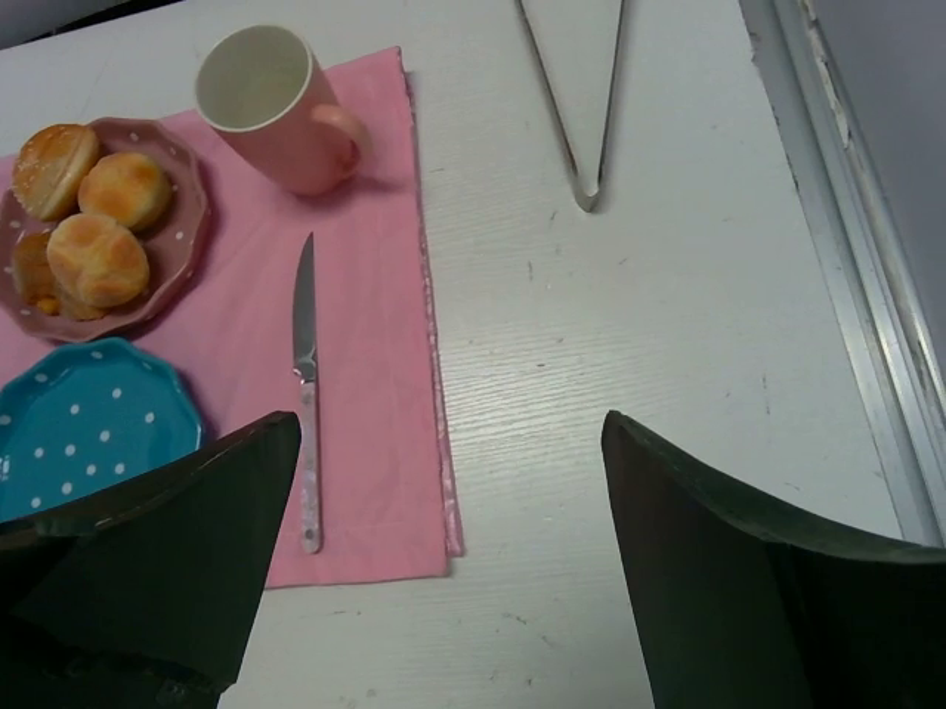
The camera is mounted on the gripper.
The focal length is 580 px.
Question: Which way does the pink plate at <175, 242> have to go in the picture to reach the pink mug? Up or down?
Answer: Up

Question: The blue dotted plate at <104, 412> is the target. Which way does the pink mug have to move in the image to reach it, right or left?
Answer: Left

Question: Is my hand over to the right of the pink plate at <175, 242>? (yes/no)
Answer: Yes

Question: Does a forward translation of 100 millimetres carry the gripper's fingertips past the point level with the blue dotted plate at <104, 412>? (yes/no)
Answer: No

